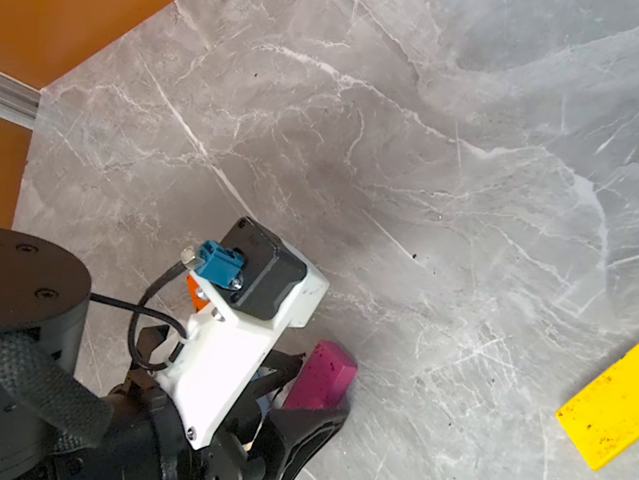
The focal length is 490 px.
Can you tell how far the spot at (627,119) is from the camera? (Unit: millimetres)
It's 242 mm away.
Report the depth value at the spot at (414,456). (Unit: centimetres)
It's 28 cm away.
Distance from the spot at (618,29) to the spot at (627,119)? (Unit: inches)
About 2 in, straight-line.
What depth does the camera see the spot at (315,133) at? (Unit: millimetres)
I'd say 408 mm.
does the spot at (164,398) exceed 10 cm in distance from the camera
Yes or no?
yes
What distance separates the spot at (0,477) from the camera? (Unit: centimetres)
Close to 19 cm.
